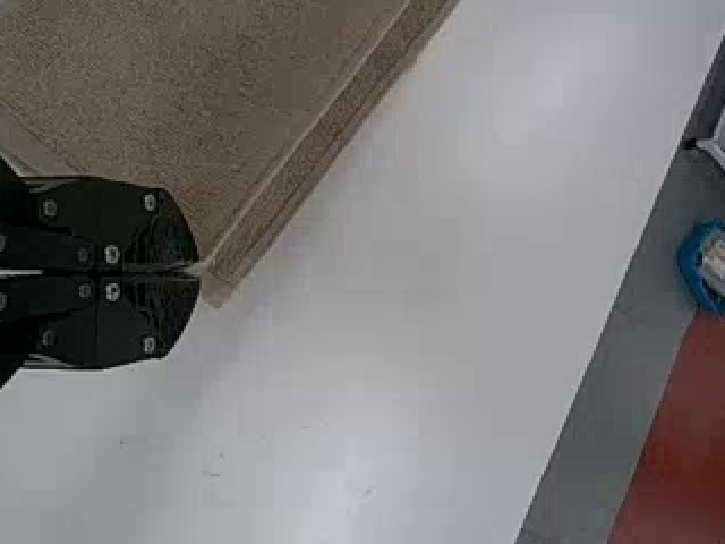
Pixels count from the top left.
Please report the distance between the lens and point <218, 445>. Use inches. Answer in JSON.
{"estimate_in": 11.5}

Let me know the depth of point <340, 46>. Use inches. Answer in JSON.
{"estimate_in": 10.6}

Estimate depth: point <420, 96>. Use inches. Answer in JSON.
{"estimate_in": 13.2}

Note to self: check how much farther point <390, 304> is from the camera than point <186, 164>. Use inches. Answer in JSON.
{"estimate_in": 3.8}

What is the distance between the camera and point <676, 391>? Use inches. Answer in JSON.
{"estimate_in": 74.7}

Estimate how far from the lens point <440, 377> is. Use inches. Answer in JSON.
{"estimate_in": 14.2}

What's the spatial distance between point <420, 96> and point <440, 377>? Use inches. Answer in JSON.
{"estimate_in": 7.9}

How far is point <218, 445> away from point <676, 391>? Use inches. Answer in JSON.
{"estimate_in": 82.7}

